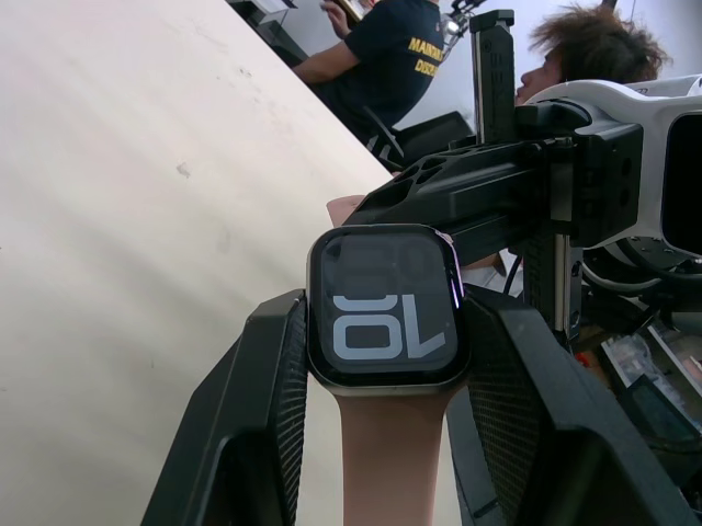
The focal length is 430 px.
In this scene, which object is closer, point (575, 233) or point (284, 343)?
point (284, 343)

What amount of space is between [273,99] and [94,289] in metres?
0.358

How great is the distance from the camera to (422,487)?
0.317 ft

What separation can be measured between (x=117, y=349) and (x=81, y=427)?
0.110 feet

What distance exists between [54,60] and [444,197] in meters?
0.252

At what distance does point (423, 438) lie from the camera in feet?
0.309

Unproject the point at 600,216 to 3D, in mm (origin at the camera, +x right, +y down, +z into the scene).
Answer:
(77, -15, 130)

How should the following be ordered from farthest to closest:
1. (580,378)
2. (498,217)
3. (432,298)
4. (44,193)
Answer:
(44,193)
(498,217)
(432,298)
(580,378)

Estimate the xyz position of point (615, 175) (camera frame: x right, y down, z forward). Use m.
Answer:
(0.081, -0.027, 0.128)

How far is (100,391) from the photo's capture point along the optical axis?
0.499 feet

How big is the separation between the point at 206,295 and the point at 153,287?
2.9cm

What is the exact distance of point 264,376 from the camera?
0.214 ft

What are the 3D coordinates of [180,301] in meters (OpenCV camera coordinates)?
(-0.080, 0.017, 0.204)

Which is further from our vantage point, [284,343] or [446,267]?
[446,267]

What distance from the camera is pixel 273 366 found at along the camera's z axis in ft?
0.219

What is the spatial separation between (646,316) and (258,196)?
269 mm

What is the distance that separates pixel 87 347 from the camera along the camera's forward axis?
15.8cm

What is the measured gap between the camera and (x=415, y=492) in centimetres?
9.7

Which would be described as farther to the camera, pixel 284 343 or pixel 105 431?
pixel 105 431

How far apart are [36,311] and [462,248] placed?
0.148 metres

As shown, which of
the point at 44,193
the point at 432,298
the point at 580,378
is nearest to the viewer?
the point at 580,378

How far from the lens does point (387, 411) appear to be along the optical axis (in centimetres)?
9.2

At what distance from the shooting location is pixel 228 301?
228 millimetres
